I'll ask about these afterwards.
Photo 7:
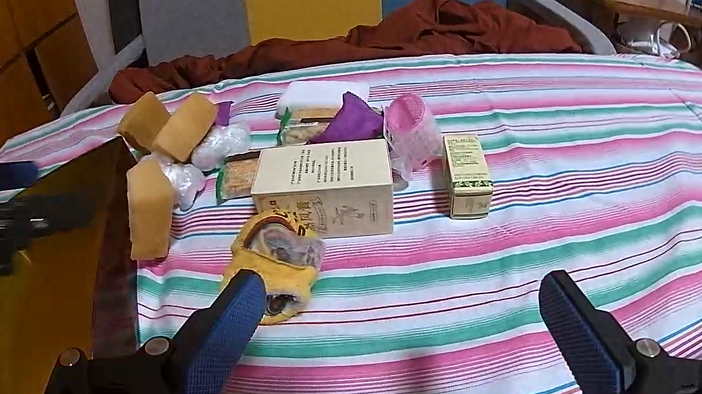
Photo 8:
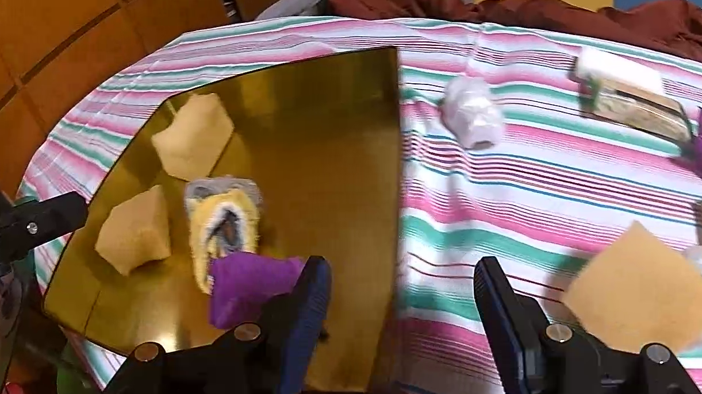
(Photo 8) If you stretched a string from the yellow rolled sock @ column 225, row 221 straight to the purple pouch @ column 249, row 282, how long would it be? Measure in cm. 4.7 centimetres
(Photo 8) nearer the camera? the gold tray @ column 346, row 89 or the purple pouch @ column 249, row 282 the purple pouch
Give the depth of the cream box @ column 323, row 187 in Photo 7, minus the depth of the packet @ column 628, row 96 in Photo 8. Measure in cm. -3.7 centimetres
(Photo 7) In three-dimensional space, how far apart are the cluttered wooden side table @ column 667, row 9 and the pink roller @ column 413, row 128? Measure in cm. 108.1 centimetres
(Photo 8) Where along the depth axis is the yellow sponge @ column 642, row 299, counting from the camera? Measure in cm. 12.9 centimetres
